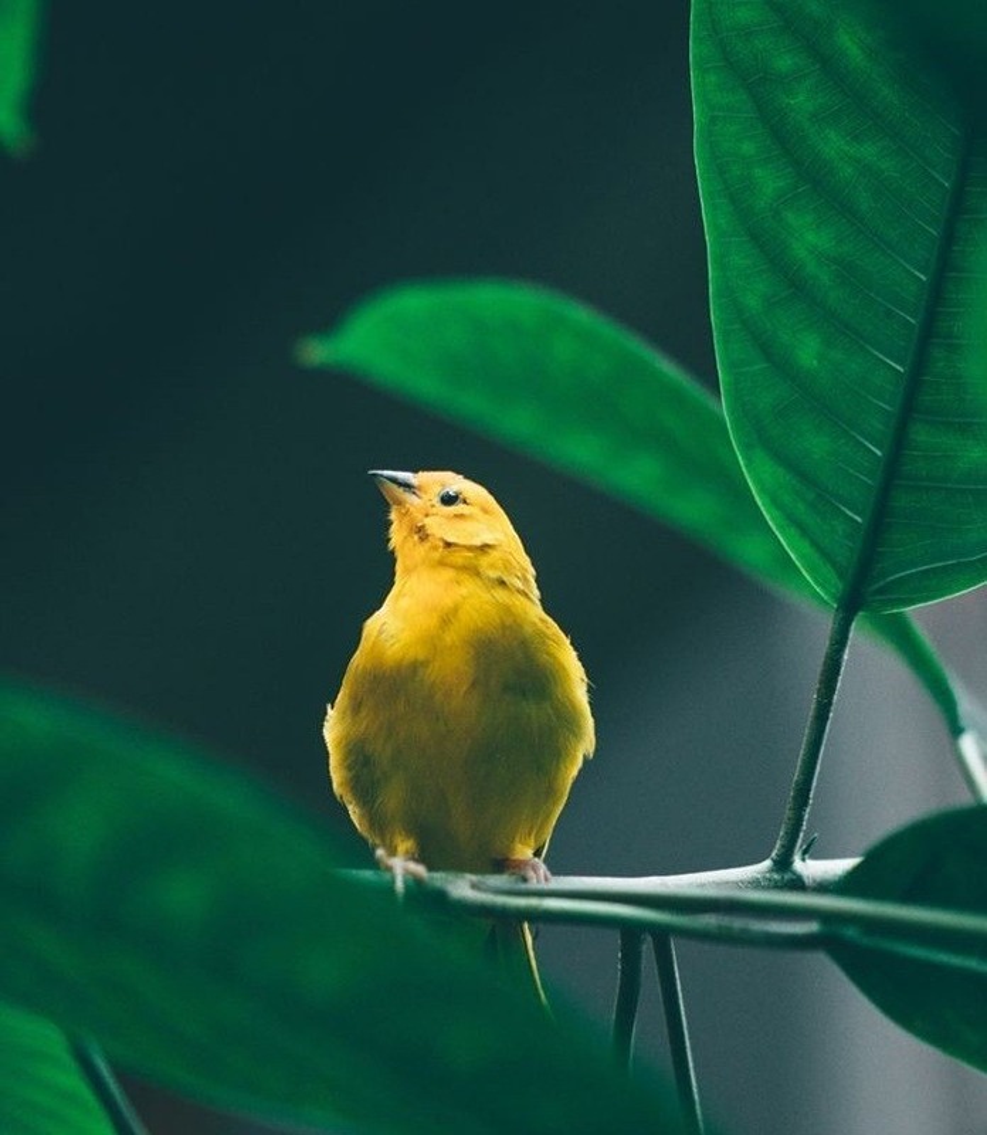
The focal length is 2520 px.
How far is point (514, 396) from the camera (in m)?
0.57
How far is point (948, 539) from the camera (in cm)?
48.6
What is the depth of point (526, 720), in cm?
71.8
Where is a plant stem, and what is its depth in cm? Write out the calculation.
Position in the image: (813, 741)
Edge pixels: (782, 868), (847, 610)
Size in pixels = √((847 − 782)² + (868 − 610)²) = 266 px
Actual size ≈ 5.1 cm
Distance = focal length × actual size / size in pixels = 2520 × 5.1 / 266 = 48.3 cm
